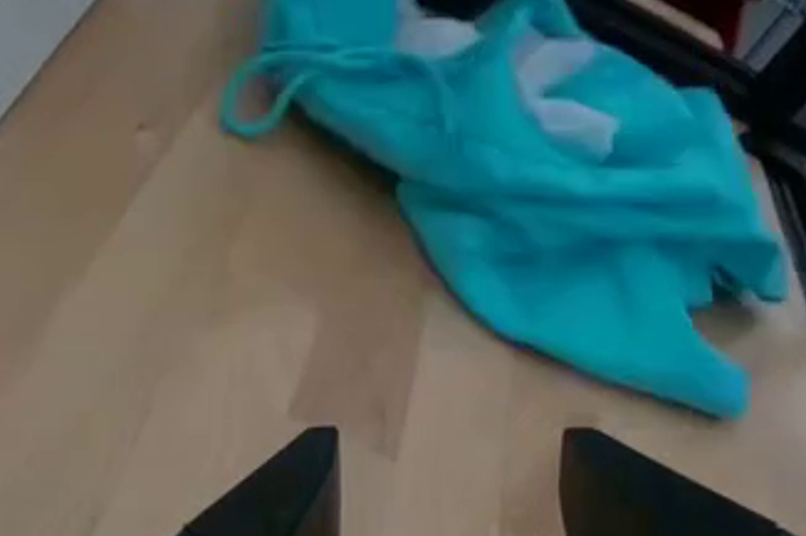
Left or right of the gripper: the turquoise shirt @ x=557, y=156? Right
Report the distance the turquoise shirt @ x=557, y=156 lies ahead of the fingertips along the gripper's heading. 26.1cm
